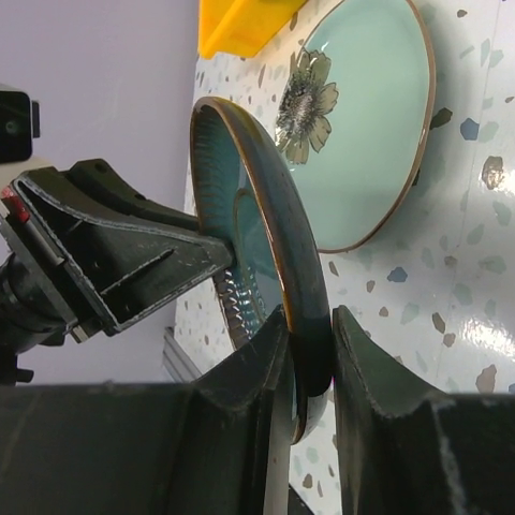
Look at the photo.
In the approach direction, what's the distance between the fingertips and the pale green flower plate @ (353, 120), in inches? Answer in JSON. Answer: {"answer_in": 9}
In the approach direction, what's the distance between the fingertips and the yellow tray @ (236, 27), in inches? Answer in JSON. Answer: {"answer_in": 15}
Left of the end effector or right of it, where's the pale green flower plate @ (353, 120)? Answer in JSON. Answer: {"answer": "right"}
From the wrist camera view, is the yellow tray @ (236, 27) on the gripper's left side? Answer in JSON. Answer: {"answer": true}
